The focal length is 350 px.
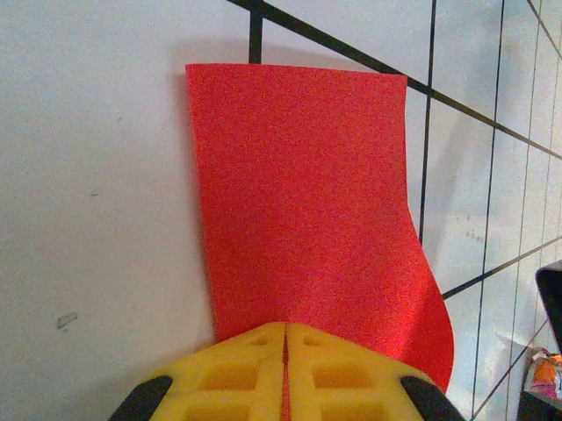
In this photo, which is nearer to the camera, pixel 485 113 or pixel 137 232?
pixel 137 232

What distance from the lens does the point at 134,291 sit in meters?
0.069

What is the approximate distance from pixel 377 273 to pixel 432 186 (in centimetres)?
6.4

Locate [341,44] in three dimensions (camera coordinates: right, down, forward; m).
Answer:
(0.019, -0.053, 0.108)

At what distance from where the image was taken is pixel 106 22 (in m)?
0.062

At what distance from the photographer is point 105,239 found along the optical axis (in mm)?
65

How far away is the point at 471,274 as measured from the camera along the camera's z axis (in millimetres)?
214

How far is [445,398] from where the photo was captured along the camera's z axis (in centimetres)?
5.8

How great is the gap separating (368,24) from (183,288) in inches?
4.11

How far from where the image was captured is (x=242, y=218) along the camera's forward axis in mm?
84

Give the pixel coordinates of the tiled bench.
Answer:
(96, 219)

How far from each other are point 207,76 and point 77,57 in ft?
0.082

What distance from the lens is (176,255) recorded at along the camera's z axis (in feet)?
0.247

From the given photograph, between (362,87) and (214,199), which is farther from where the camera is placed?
(362,87)

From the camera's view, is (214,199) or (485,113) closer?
(214,199)

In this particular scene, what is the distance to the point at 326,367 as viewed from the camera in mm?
71

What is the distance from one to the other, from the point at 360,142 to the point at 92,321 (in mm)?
88

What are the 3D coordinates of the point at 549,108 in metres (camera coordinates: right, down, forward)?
(0.268, -0.103, 0.341)
